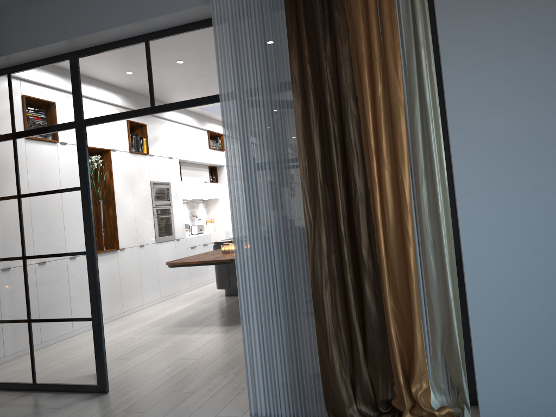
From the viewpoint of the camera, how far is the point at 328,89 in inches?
111

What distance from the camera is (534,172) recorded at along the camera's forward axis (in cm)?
260

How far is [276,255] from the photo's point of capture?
3.01 meters

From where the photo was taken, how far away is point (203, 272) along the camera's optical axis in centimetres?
918

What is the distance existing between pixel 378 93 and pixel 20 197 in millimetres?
3046

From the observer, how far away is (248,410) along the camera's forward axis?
3.15 m

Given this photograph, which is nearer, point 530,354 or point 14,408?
point 530,354

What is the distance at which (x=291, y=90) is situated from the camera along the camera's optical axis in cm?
301

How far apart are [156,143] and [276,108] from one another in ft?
17.9

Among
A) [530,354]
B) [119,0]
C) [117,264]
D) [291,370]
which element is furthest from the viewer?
[117,264]

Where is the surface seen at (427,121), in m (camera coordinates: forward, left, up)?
(2.67, -0.83, 0.41)

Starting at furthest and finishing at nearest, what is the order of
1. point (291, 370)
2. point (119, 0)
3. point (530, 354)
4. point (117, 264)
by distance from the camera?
point (117, 264)
point (119, 0)
point (291, 370)
point (530, 354)

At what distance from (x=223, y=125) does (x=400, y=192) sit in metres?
1.23

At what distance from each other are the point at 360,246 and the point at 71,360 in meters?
2.60

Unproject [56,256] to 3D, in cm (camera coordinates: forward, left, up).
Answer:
(389, 179, -49)

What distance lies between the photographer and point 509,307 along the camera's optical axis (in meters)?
2.64

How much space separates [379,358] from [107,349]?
3.42 metres

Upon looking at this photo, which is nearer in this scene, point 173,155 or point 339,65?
point 339,65

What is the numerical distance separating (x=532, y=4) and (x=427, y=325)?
1.85 m

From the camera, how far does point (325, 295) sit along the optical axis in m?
2.75

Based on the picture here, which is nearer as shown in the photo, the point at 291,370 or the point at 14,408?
the point at 291,370

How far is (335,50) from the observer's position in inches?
112

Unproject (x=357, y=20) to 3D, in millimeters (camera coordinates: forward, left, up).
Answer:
(2796, -462, 1020)
